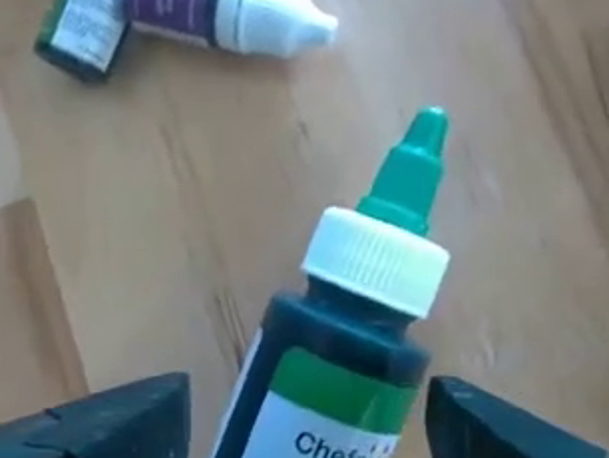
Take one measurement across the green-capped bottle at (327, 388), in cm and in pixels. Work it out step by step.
True size ≈ 3.2 cm
Edge pixels: (249, 357), (406, 419)
Size in pixels = √((406 − 249)² + (419 − 357)²) = 169 px
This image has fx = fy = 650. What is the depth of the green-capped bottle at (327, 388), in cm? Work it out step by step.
Depth = focal length × true size / size in pixels = 650 × 3.2 / 169 = 12.3 cm
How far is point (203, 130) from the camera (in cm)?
16.0
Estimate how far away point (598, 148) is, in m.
0.139
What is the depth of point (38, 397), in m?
0.170
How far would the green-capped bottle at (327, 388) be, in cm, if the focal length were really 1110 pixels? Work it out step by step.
Depth = focal length × true size / size in pixels = 1110 × 3.2 / 169 = 21.0 cm
